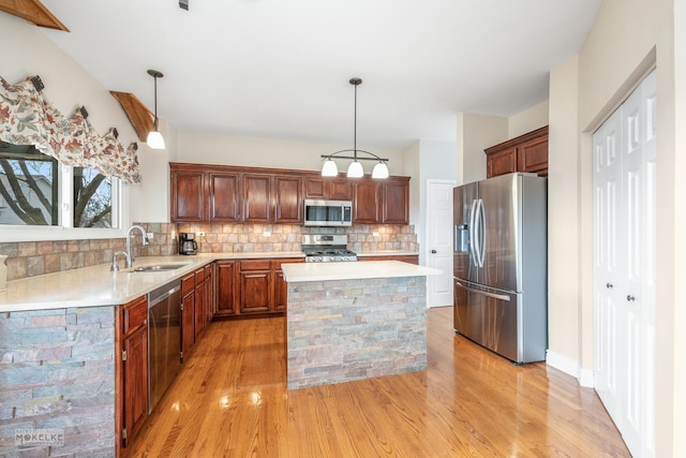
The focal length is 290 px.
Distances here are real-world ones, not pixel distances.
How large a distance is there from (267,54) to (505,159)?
8.77 feet

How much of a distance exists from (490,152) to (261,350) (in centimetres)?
344

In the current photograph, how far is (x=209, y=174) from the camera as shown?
14.0 feet

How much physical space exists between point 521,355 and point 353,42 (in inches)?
123

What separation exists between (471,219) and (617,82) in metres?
1.68

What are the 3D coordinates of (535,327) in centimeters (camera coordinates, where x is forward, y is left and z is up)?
(280, -183, -94)

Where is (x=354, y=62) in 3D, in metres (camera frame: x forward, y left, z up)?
(2.60, -0.10, 1.46)

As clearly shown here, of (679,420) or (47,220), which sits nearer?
(679,420)

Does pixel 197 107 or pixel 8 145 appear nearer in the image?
pixel 8 145

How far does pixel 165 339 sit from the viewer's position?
7.24 ft

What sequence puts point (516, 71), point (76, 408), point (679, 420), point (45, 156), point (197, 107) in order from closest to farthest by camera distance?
point (679, 420), point (76, 408), point (45, 156), point (516, 71), point (197, 107)

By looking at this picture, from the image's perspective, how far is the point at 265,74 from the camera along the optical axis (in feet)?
9.18

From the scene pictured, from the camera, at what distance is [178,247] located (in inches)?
171

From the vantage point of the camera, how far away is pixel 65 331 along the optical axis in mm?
1502

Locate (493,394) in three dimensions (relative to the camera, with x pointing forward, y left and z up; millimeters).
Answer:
(2275, -1162, -1274)

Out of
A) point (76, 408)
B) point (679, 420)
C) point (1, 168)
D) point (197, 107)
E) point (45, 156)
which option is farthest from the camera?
point (197, 107)

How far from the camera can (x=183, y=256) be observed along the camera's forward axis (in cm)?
396

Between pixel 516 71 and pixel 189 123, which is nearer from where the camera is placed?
pixel 516 71

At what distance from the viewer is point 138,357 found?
1769 millimetres

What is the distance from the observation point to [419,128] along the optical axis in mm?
4258

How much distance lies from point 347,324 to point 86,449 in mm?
1702

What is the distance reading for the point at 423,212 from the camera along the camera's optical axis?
15.6 feet

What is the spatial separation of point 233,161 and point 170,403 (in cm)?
345
